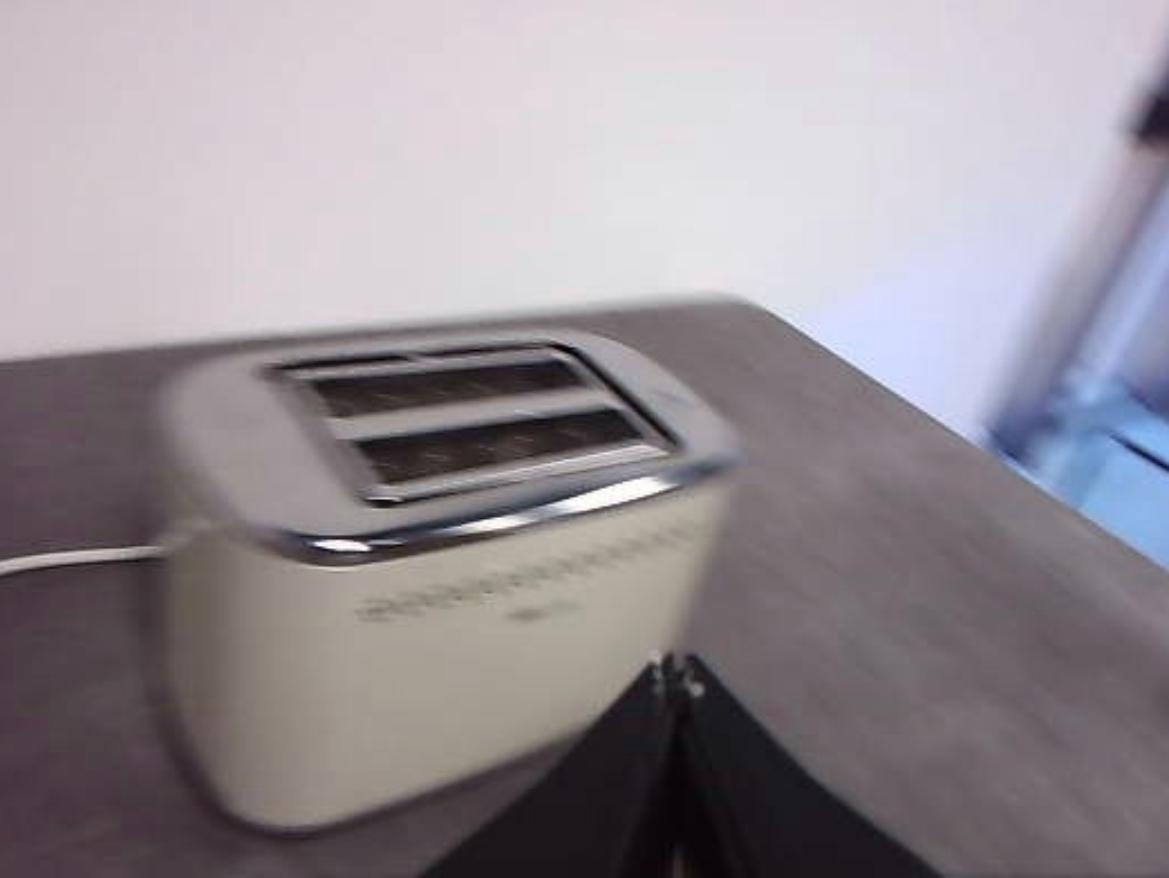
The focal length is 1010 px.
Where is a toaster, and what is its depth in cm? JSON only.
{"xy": [442, 540], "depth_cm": 39.3}
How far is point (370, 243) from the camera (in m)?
0.878
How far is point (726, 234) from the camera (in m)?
1.146
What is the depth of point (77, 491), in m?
0.633
